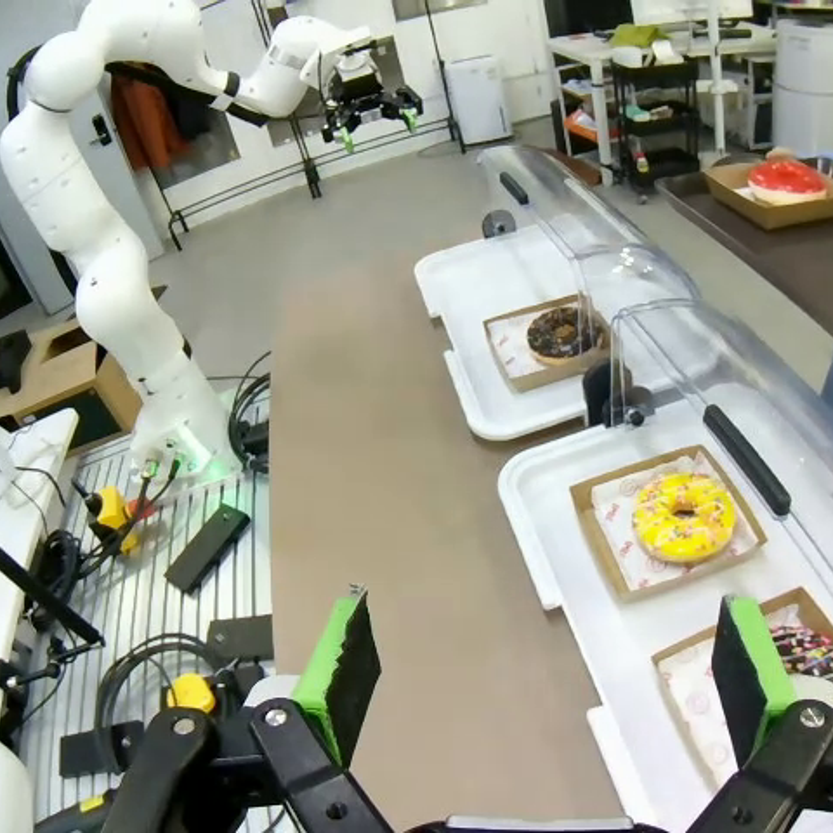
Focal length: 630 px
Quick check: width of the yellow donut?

roughly 9.1 centimetres

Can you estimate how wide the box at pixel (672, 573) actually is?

roughly 14.7 centimetres

